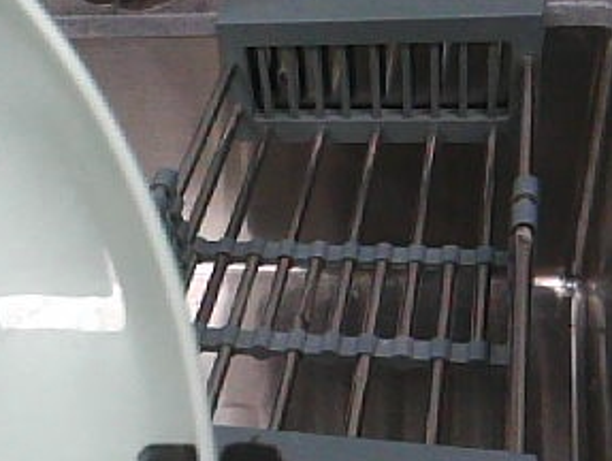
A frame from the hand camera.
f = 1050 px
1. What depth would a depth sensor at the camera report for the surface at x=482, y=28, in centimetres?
~62.5 centimetres
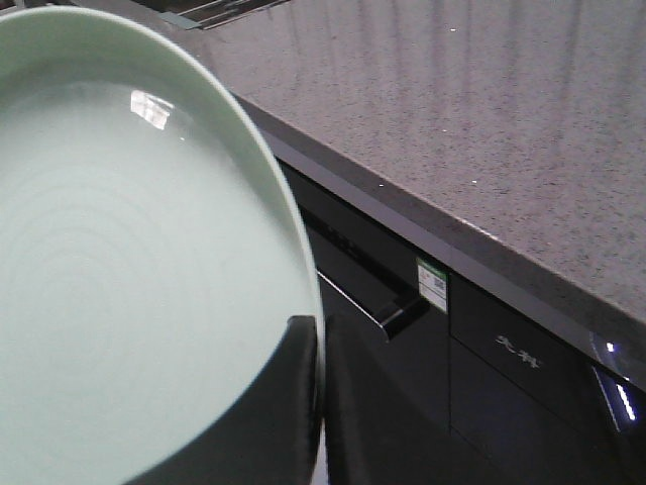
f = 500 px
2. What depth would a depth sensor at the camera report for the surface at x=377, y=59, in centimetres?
~73.6 centimetres
